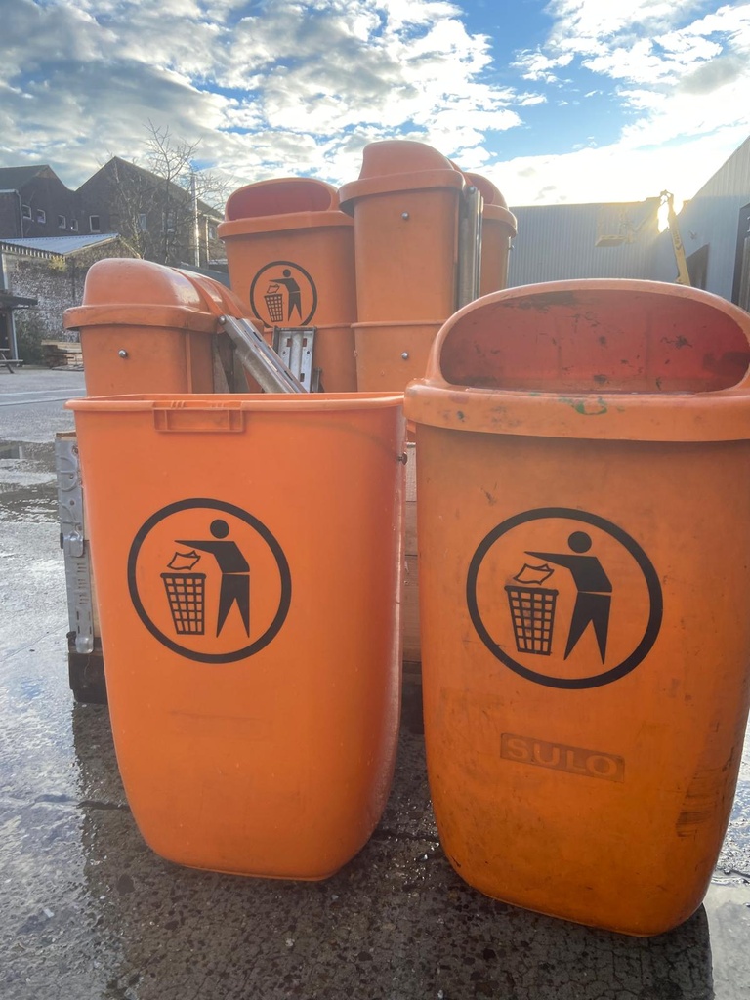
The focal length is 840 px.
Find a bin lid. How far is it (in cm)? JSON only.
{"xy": [149, 297], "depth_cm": 161.9}
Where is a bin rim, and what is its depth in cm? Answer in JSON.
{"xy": [239, 401], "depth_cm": 93.7}
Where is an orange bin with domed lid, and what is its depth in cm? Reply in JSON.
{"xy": [403, 258], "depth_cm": 190.4}
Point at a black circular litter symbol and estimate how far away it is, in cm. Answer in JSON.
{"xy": [544, 615], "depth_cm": 92.0}
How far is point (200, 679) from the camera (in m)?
1.01
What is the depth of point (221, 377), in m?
1.77
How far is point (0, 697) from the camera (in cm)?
147.6
